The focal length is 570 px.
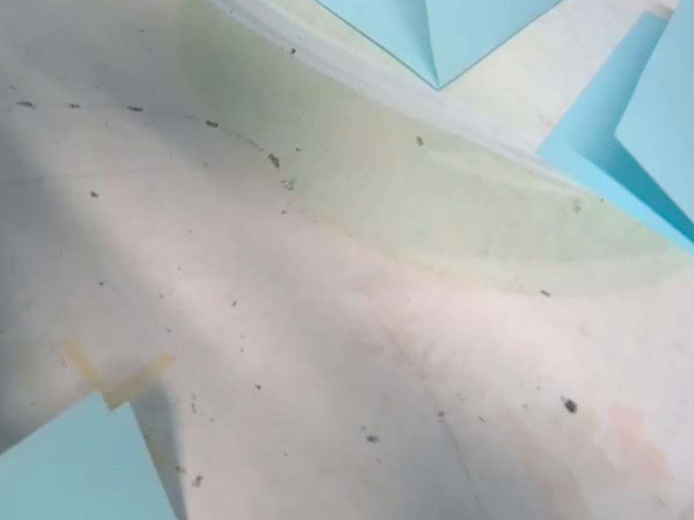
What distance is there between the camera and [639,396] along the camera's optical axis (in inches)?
6.27

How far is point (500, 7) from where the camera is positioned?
0.751 feet

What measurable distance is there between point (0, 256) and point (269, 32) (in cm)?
12.0

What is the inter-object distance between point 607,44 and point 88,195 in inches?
8.29

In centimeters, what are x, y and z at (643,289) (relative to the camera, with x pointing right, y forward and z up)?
(7.7, 18.2, -0.8)

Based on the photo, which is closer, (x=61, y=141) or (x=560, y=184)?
(x=61, y=141)

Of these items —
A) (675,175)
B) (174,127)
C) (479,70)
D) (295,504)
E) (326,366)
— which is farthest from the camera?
(479,70)

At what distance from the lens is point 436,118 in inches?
7.79

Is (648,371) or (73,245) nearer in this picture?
(73,245)

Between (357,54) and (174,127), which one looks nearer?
(174,127)

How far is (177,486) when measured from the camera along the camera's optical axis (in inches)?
4.13

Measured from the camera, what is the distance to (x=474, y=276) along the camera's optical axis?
164mm

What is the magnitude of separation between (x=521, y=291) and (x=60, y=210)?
4.78 inches

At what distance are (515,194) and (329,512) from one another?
0.364 ft

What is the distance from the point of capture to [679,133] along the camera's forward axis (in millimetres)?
209

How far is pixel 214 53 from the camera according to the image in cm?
18.2

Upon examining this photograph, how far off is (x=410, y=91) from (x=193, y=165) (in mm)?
83

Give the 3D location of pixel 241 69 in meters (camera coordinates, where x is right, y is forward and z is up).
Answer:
(-0.034, 0.182, 0.057)

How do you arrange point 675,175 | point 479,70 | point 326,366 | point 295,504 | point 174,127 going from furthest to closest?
point 479,70 > point 675,175 > point 174,127 > point 326,366 > point 295,504

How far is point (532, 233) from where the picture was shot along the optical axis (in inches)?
7.10

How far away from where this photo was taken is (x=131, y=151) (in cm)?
14.8

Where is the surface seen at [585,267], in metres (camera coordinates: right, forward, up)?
(0.062, 0.179, -0.003)

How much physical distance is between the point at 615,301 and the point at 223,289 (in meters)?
0.107
